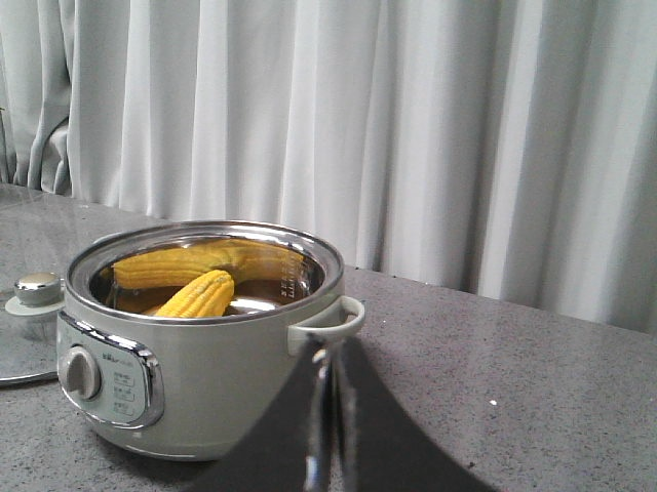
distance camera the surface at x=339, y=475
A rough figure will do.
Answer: 4 in
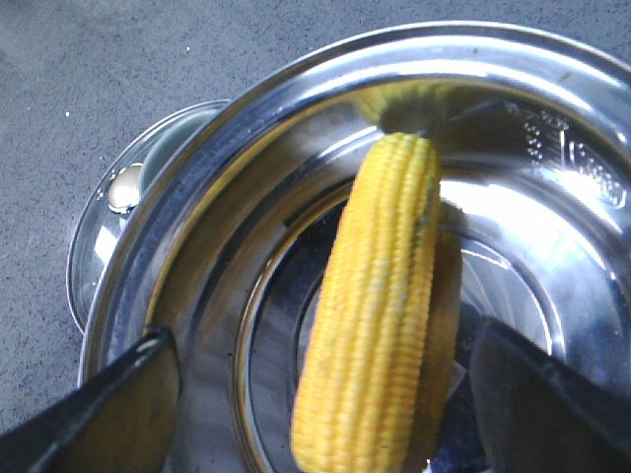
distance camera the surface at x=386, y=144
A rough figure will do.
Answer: 8 in
